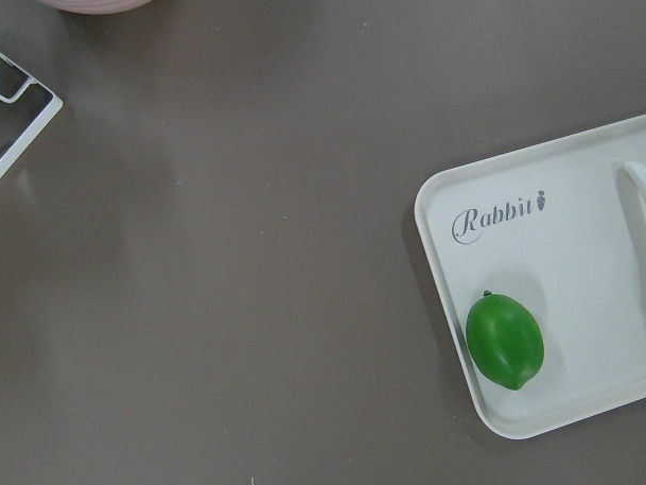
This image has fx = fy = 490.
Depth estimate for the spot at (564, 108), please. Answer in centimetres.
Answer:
43.5
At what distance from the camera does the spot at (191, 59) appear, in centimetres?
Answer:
42.4
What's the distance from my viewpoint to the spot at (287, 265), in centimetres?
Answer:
40.4
